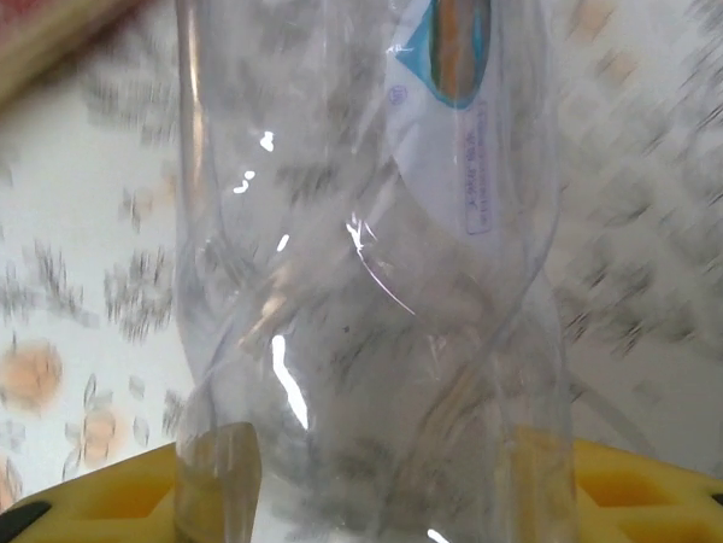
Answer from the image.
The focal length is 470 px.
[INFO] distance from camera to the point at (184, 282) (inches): 5.3
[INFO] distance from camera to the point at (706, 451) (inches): 4.8
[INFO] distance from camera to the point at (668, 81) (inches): 5.3
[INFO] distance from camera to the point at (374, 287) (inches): 5.1
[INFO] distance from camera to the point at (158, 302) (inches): 5.3
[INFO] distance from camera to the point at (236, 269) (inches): 5.3
